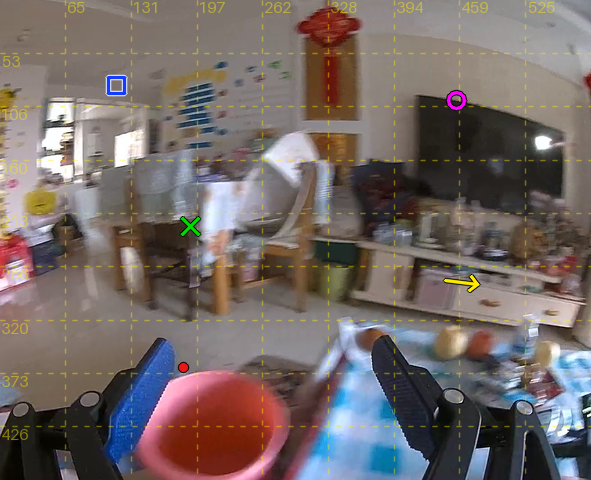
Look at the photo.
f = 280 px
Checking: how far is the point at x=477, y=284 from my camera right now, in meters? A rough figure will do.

1.4m

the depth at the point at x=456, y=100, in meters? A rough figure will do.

1.5m

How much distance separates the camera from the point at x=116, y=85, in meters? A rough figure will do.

3.0m

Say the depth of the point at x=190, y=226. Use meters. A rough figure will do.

1.3m

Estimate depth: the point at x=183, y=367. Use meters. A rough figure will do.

1.1m

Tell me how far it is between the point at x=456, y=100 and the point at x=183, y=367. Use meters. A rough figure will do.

2.3m

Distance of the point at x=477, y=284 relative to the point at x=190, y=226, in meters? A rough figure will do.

1.7m

